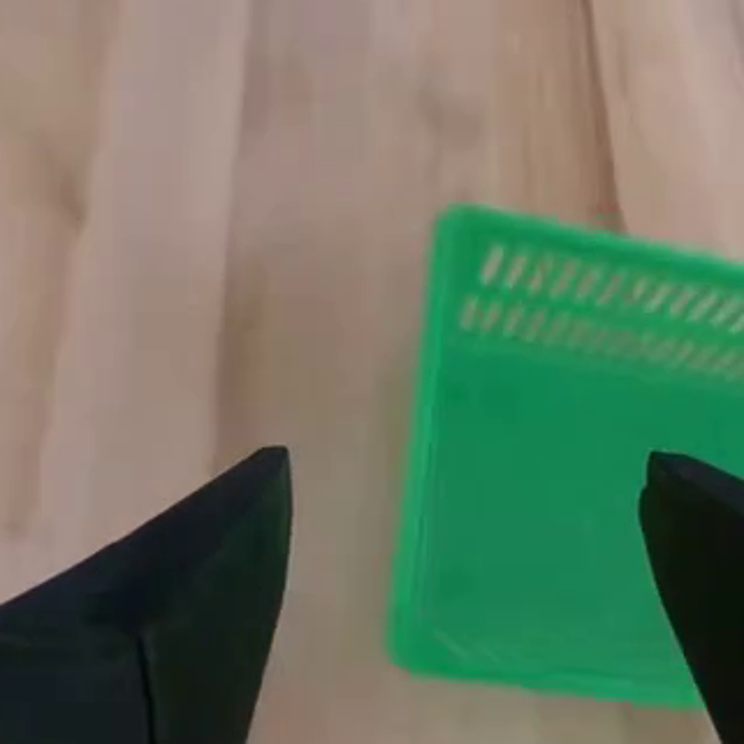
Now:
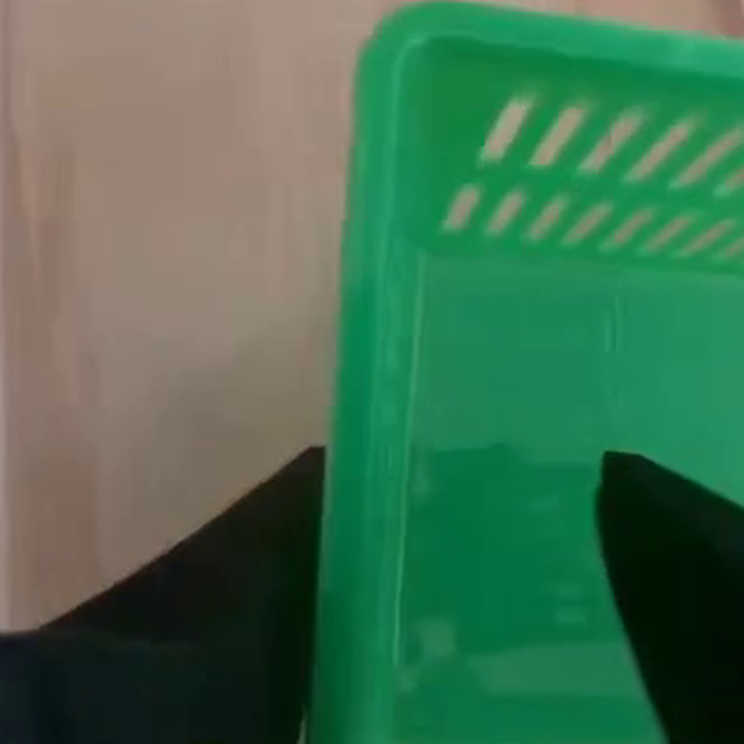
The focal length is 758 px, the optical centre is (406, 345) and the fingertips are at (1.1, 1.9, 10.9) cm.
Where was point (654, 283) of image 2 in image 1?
[578, 363]
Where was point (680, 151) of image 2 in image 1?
[596, 286]
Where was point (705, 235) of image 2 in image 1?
[610, 336]
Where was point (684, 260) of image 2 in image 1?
[597, 350]
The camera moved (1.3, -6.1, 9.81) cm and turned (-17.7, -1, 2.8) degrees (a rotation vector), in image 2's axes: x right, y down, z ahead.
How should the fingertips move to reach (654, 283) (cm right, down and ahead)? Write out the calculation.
Match in image 1: (578, 363)
Lens distortion: small
With the camera's turn undone = (578, 363) rotated by (17.7, 1, -2.8) degrees = (595, 113)
Parallax in y = 113 − 283 = -170 px
Pixels from centre = 113 − 345 = -232 px
Depth = (focal length × move down − pixels from centre × move ahead) / parallax = (758 × (-6.1) − (-232) × 9.81) / (-170) = (-4623.8 − (-2275.92)) / (-170) = -2347.88 / (-170) = 13.8 cm
Right of the camera = (x − centre x) × depth / focal length = (654 − 406) × 13.8 / 758 = 4.5 cm
Down from the camera = (y − centre y) × depth / focal length = (283 − 345) × 13.8 / 758 = -1.1 cm
Offset = (right, down, depth) − fingertips = (4.5, -1.1, 13.8) − (1.1, 1.9, 10.9) = (3.4, -3.0, 2.9) cm
Between the fingers? no
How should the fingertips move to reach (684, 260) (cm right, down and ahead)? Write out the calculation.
Match in image 1: (597, 350)
Lens distortion: small
With the camera's turn undone = (597, 350) rotated by (17.7, 1, -2.8) degrees = (615, 98)
Parallax in y = 98 − 260 = -162 px
Pixels from centre = 98 − 345 = -247 px
Depth = (focal length × move down − pixels from centre × move ahead) / parallax = (758 × (-6.1) − (-247) × 9.81) / (-162) = (-4623.8 − (-2423.07)) / (-162) = -2200.73 / (-162) = 13.6 cm
Right of the camera = (x − centre x) × depth / focal length = (684 − 406) × 13.6 / 758 = 5.0 cm
Down from the camera = (y − centre y) × depth / focal length = (260 − 345) × 13.6 / 758 = -1.5 cm
Offset = (right, down, depth) − fingertips = (5.0, -1.5, 13.6) − (1.1, 1.9, 10.9) = (3.9, -3.4, 2.7) cm
Between the fingers? no
